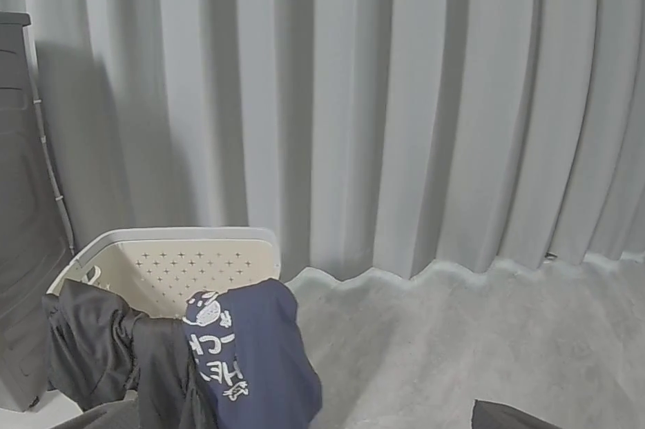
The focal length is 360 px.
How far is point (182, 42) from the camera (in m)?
0.818
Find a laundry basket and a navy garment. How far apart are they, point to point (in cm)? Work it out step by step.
Laundry basket: pixel (155, 271), depth: about 73.8 cm
Navy garment: pixel (242, 334), depth: about 46.1 cm
Difference in the image plane: about 23.7 cm
Depth difference = 73.8 - 46.1 = 27.7 cm
Distance = sqrt(difference in the image plane^2 + depth difference^2) = sqrt(23.7^2 + 27.7^2) = 36.5 cm
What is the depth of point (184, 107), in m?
0.902
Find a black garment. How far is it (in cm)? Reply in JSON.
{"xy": [109, 352], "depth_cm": 47.3}
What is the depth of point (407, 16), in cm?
80.8
